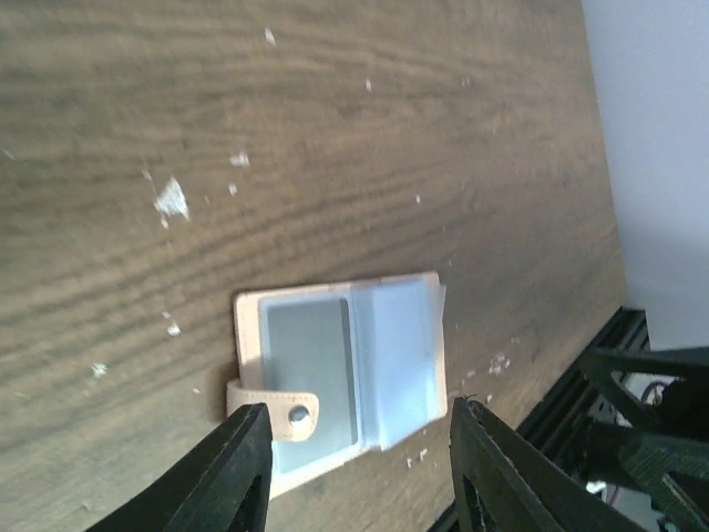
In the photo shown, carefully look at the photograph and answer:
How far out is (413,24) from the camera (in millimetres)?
327

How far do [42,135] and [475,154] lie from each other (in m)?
0.31

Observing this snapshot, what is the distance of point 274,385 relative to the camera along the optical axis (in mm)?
220

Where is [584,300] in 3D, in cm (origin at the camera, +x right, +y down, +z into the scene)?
(27.2, 3.8, 52.2)

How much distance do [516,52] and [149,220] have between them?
409 millimetres

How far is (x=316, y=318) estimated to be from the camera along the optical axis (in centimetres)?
24.0

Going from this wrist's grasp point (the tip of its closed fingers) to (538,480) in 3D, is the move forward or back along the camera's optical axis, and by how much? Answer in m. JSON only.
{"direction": "back", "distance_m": 0.035}

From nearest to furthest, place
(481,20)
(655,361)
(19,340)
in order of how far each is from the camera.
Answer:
(19,340) → (655,361) → (481,20)

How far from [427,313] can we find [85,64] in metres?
0.23

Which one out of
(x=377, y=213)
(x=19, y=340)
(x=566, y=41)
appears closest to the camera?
(x=19, y=340)

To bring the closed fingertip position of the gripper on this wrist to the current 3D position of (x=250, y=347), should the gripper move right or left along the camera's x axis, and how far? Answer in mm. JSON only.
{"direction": "left", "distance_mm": 54}

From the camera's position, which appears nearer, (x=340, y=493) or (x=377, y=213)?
(x=340, y=493)

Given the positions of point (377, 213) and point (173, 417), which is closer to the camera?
point (173, 417)

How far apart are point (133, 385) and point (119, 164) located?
93 mm

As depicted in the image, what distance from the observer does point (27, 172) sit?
0.16 metres

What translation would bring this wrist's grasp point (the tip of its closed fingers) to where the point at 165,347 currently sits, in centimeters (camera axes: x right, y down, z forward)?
(-8.6, 0.0, 9.6)

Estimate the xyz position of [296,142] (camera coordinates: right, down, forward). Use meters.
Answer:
(-0.036, -0.072, 0.246)

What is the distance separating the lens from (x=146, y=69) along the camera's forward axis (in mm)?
193

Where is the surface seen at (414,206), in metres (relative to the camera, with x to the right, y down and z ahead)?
(0.040, -0.046, 0.314)

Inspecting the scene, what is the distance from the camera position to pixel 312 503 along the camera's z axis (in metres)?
0.24

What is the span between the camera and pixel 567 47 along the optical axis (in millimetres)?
536

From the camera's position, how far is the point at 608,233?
1.967ft

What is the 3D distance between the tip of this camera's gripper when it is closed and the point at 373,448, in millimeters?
186

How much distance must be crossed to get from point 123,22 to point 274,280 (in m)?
0.14

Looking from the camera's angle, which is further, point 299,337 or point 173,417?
point 299,337

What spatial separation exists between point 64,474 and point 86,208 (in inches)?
4.06

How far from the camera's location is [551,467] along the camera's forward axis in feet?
0.21
